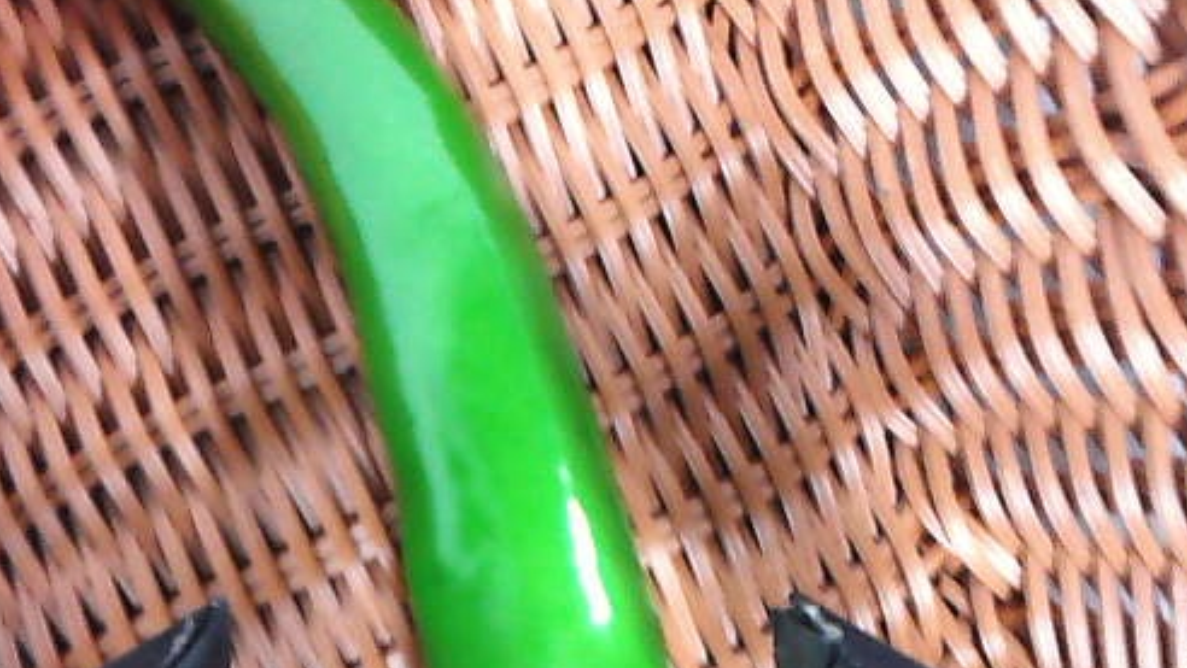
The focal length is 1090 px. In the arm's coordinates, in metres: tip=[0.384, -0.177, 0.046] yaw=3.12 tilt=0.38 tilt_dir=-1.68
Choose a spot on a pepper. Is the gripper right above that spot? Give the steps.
Pepper: at (490, 555)
Where the gripper would land: (507, 635)
Error right in the image ~ -0.002 m
Error up in the image ~ 0.011 m
Image right, in the arm's axes = (cos(yaw), sin(yaw)) = (cos(3.12), sin(3.12)) = (-1.000, 0.022)
Image up, in the arm's axes = (-sin(yaw), cos(yaw)) = (-0.022, -1.000)
Move = error right * image right + error up * image up = -0.002 * (-1.000, 0.022) + 0.011 * (-0.022, -1.000) = (0.002, -0.011) m
Target = tip + move = (0.384, -0.177) + (0.002, -0.011) = (0.386, -0.188) m
Distance to move = sqrt(0.002**2 + (-0.011)**2) = 0.011 m
Lined up (within 0.02 m)? 0.011 < 0.02, so yes
